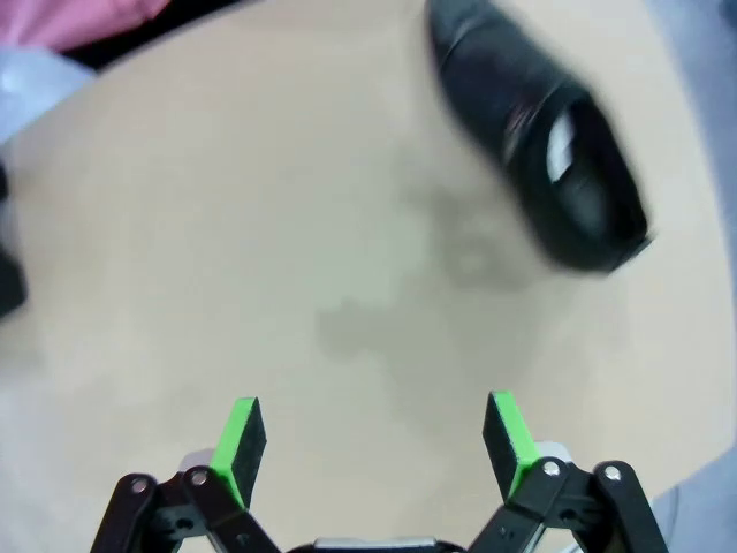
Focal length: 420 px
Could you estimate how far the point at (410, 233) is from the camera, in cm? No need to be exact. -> Around 33 centimetres
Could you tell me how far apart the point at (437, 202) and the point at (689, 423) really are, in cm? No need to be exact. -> Around 36 centimetres
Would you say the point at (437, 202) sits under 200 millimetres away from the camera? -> No
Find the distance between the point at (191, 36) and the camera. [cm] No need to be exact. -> Around 32 centimetres
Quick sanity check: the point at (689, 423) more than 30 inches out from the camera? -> No
